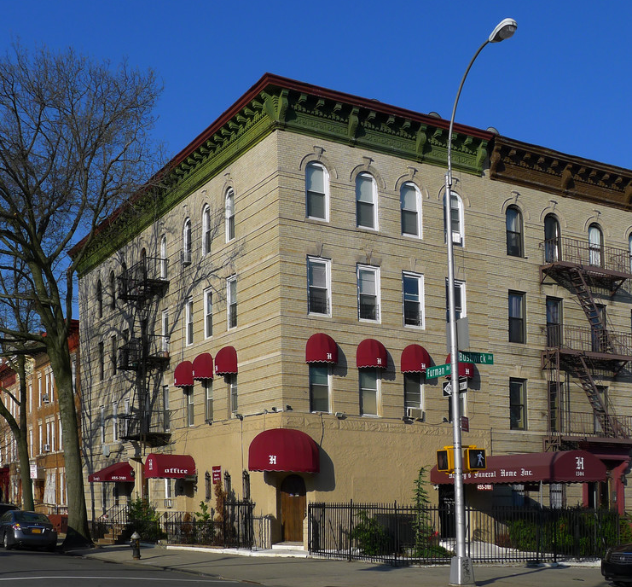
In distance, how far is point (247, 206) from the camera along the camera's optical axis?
1211 inches

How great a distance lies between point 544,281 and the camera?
33929 millimetres

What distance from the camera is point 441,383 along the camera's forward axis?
103 ft

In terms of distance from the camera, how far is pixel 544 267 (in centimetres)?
3377

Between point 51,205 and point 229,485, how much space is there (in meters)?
12.5

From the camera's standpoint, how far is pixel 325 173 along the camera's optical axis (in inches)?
1190

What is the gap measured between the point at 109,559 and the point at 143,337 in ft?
37.9

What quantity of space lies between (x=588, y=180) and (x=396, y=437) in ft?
46.3

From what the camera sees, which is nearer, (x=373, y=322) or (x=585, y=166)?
(x=373, y=322)

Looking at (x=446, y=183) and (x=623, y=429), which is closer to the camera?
(x=446, y=183)

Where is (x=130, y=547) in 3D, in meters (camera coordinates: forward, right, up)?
(32.44, -6.86, -9.37)

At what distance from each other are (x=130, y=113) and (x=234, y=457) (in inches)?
535

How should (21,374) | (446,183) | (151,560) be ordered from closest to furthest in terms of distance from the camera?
1. (446,183)
2. (151,560)
3. (21,374)

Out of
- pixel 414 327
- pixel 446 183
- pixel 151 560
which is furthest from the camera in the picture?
pixel 414 327

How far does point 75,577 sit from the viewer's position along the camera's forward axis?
19780 mm

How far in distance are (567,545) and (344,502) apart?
7.06 meters

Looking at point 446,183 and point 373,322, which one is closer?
point 446,183

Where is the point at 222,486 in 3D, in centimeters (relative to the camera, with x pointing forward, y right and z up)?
(3073, -328, -676)

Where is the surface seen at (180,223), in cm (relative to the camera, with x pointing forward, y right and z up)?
(3610, -557, 286)

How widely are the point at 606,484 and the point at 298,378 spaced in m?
13.6

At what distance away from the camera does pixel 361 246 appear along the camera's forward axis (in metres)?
30.4

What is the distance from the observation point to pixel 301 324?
94.1 feet

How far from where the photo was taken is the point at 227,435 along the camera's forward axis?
3072 centimetres
